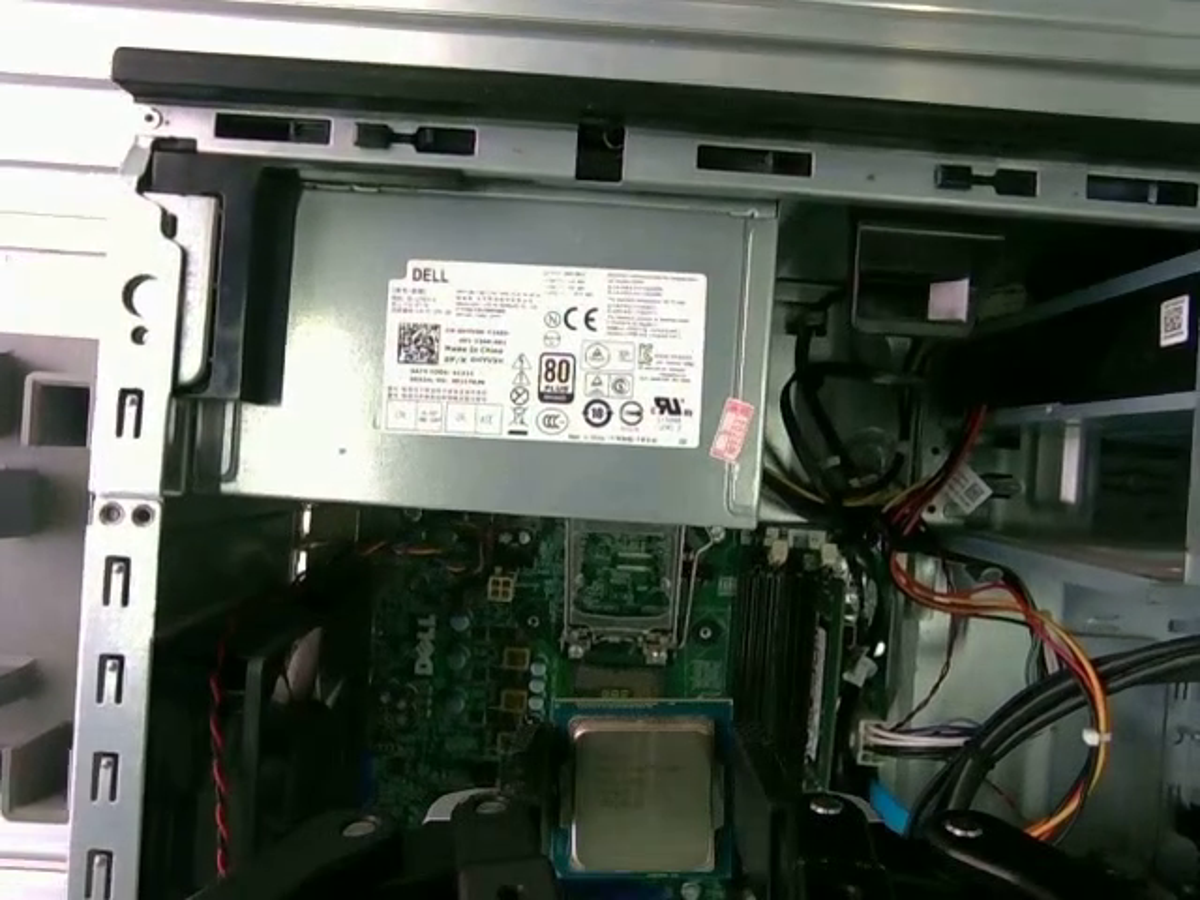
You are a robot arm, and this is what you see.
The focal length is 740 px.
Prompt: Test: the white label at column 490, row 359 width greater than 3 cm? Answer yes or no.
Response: yes

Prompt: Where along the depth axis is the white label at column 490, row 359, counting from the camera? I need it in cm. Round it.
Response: 18 cm

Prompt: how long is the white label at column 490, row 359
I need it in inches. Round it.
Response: 3 in

